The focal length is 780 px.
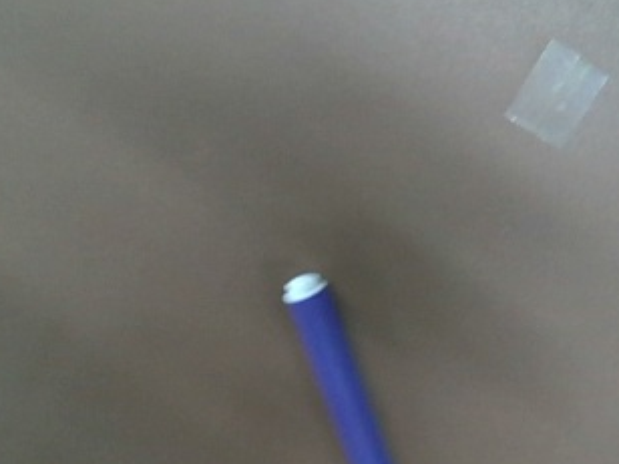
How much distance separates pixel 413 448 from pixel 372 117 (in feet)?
0.429

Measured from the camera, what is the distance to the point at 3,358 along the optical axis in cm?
32.2

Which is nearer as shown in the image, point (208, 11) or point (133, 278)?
point (208, 11)

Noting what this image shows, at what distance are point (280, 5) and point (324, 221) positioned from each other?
0.253ft

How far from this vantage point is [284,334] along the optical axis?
0.984 ft

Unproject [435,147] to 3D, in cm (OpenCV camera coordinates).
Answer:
(4.4, -3.0, 27.2)

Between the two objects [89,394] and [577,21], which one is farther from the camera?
[89,394]

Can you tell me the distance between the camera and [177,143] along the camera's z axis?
0.287 metres

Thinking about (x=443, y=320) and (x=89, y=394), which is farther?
(x=89, y=394)

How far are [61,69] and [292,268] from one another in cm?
10.9

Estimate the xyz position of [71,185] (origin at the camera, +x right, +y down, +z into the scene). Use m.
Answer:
(-0.088, -0.017, 0.298)

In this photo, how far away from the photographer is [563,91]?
10.24 inches

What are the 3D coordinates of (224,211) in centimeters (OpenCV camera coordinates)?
(-3.1, -0.7, 29.1)

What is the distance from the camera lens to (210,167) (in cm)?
28.7

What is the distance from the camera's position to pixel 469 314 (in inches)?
11.25

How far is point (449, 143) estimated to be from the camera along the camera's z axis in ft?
0.889

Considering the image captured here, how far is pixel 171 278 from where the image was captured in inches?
11.86

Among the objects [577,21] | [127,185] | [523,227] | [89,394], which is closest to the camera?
[577,21]

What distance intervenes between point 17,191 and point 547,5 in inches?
8.02

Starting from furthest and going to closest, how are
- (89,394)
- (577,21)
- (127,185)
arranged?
(89,394) > (127,185) > (577,21)

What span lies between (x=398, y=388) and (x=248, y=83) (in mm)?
127

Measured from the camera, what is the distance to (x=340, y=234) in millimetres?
286

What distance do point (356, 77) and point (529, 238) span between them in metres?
0.084
